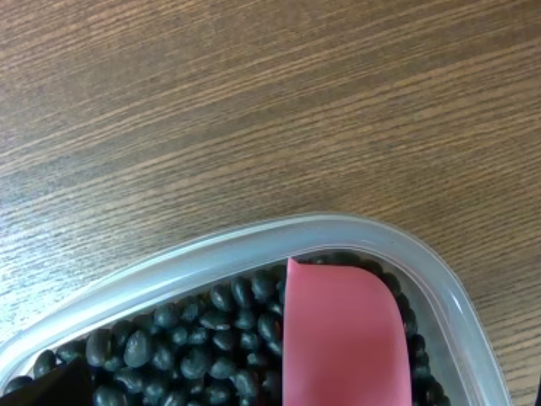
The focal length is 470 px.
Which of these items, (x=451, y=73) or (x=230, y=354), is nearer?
(x=230, y=354)

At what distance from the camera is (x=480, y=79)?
0.641 ft

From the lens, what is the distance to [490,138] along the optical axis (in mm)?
194

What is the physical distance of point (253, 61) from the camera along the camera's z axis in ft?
0.699

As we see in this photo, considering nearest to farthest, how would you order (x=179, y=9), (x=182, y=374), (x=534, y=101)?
1. (x=182, y=374)
2. (x=534, y=101)
3. (x=179, y=9)

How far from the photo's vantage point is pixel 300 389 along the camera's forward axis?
0.420 feet

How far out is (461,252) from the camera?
0.640ft

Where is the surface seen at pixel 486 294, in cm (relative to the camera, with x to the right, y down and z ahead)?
(9.3, 3.9, 19.3)

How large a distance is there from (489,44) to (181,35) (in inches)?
5.36

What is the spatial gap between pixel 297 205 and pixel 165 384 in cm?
9.1

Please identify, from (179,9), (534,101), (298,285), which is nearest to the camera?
(298,285)

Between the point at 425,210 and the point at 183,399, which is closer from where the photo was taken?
the point at 183,399

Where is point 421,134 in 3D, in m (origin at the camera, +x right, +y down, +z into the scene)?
(0.065, -0.030, 0.199)

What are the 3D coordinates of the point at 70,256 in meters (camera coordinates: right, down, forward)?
(-0.091, 0.025, 0.226)

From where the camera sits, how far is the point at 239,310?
163mm

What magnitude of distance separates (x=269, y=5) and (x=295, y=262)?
0.130m

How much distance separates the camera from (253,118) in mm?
213

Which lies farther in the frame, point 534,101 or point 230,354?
point 534,101

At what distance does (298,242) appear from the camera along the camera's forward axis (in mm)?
135

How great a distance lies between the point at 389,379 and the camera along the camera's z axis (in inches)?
5.03

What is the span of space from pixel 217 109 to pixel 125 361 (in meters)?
0.113

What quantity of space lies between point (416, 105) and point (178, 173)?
0.360ft

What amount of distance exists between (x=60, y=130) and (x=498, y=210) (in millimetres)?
200
